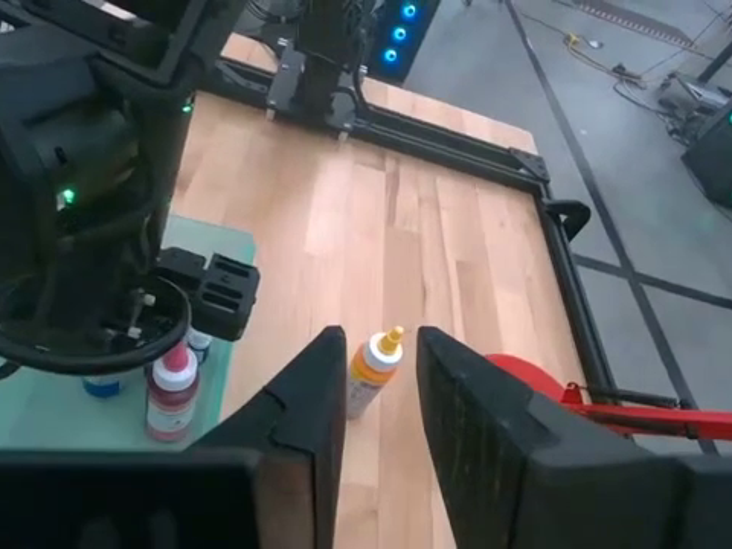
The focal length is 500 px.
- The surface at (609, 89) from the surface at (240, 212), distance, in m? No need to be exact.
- 4.45 m
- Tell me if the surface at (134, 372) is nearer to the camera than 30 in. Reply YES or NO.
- YES
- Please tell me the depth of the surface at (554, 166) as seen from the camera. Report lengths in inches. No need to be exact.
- 116 in
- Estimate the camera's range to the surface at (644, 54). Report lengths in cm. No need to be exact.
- 473 cm
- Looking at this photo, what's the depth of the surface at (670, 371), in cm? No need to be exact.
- 212 cm
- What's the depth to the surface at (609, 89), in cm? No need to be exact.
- 419 cm
